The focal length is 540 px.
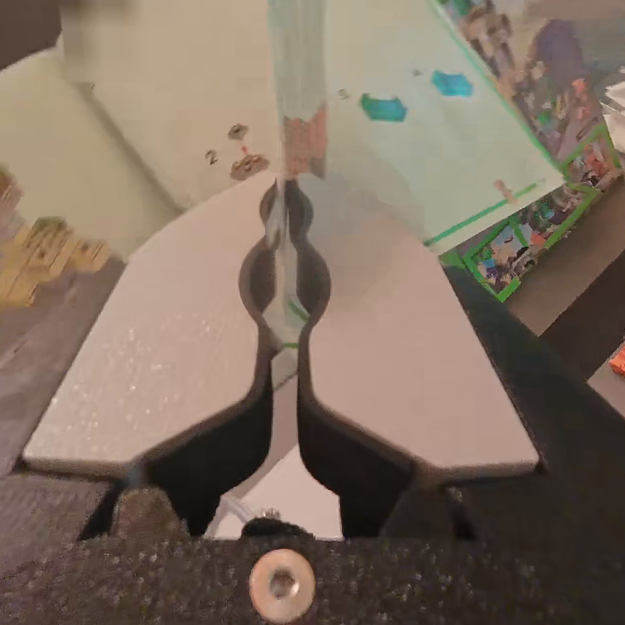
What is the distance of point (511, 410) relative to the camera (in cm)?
7.5

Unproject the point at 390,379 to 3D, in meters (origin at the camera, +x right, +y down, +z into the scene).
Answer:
(0.011, 0.008, 0.077)

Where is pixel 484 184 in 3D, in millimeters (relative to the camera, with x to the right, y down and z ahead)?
(87, -66, 264)

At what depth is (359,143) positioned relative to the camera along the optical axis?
242mm

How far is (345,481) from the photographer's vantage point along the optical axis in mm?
78

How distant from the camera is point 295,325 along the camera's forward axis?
0.25m

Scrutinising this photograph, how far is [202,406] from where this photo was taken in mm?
73

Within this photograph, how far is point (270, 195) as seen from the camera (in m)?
0.11

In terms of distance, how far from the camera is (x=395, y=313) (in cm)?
8.7

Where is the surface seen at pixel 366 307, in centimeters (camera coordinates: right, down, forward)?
(0.9, -0.2, 8.8)

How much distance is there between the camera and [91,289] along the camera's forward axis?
88mm

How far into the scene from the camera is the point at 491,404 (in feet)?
0.25
